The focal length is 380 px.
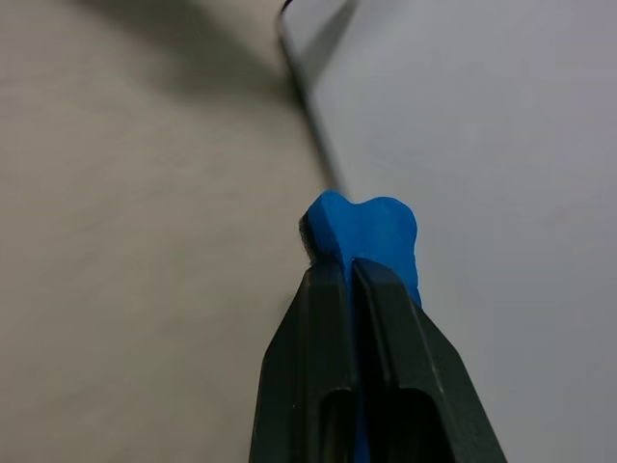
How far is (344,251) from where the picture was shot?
9.7 cm

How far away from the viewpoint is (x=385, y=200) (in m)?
0.127

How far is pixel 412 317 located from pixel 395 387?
1.4cm

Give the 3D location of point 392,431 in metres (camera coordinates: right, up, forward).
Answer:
(0.015, -0.033, 0.063)

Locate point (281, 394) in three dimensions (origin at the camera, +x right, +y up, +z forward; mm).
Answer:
(-3, -26, 60)

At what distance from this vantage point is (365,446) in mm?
69

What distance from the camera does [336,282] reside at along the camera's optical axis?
0.077 meters

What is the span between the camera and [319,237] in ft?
0.335

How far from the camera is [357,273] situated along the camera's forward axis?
0.276ft

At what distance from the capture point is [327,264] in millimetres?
88

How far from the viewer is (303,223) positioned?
11.6cm

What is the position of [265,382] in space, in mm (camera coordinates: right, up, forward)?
(-6, -25, 63)

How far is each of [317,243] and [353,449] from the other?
0.051m

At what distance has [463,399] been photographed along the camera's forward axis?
0.060 m

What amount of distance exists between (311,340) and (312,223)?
4.6 centimetres

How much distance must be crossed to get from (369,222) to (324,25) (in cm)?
17.0
